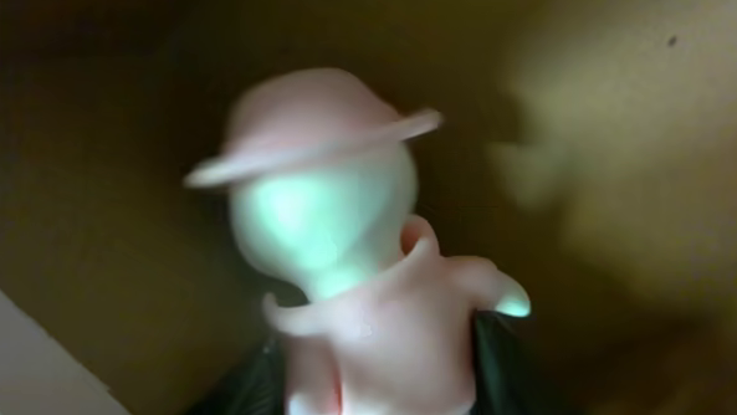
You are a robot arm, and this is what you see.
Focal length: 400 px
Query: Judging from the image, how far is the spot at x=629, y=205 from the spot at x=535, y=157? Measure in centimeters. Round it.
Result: 3 centimetres
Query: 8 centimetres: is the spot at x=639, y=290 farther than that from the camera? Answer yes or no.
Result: yes
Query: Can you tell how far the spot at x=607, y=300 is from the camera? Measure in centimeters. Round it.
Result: 14 centimetres
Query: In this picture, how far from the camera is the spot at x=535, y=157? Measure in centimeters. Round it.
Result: 13 centimetres
